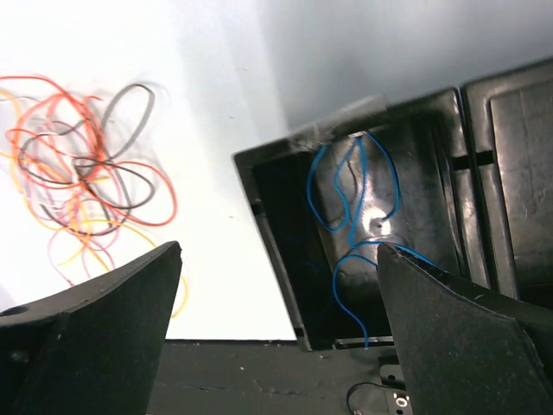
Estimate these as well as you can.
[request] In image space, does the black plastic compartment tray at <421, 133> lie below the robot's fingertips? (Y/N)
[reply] N.
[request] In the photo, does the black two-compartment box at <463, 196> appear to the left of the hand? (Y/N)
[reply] N
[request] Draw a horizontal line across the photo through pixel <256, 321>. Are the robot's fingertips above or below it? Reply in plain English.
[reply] The robot's fingertips appear above pixel <256, 321> in the photo.
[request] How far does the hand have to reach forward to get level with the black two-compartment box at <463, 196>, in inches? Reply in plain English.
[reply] The gripper's remaining advance to be level with the black two-compartment box at <463, 196> is 1.0 inches.
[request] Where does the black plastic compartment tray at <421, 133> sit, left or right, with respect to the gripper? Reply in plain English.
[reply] The black plastic compartment tray at <421, 133> is positioned to the gripper's right.
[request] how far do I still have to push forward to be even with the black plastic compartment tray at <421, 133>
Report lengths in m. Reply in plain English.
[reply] In the pointing direction, the distance still to close between the jaws and the black plastic compartment tray at <421, 133> is 0.101 meters.
